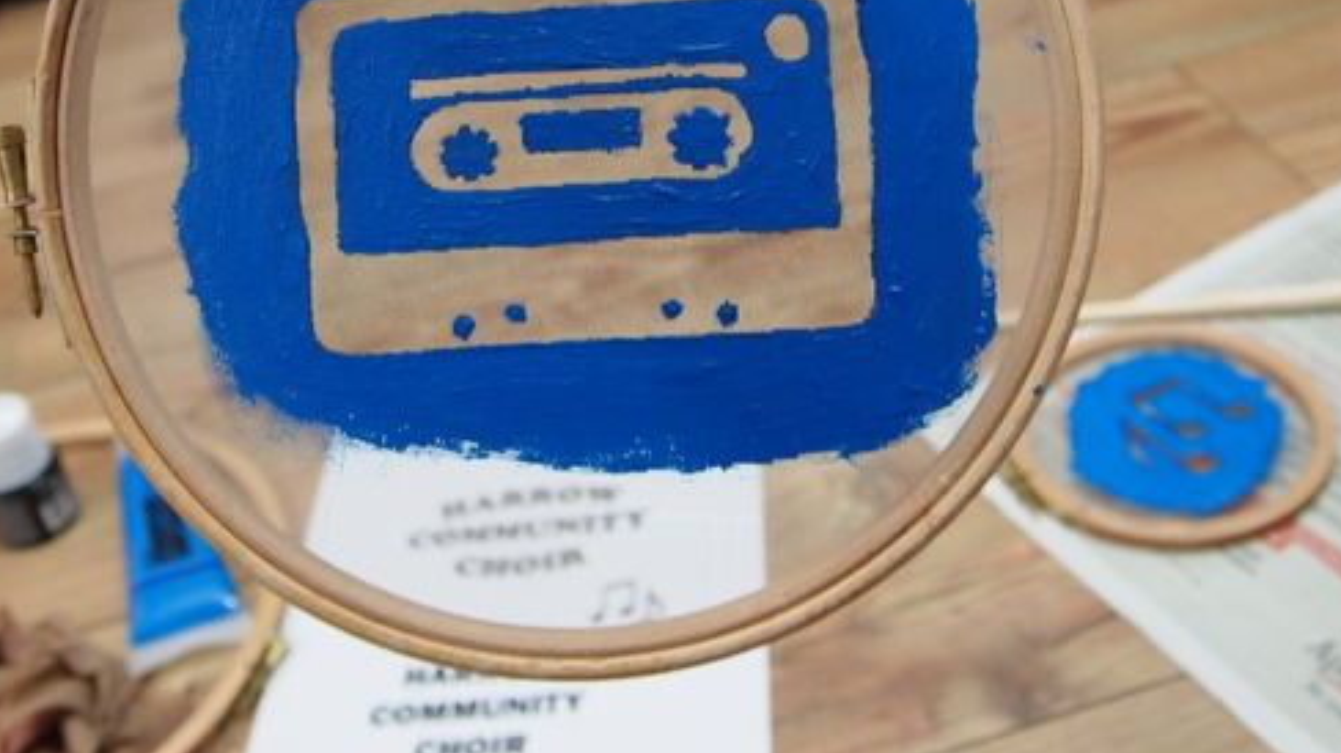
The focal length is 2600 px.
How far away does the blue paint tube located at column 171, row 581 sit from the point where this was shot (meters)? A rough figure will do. About 1.19 m.
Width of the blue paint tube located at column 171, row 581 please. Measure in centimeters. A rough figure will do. About 4 cm.
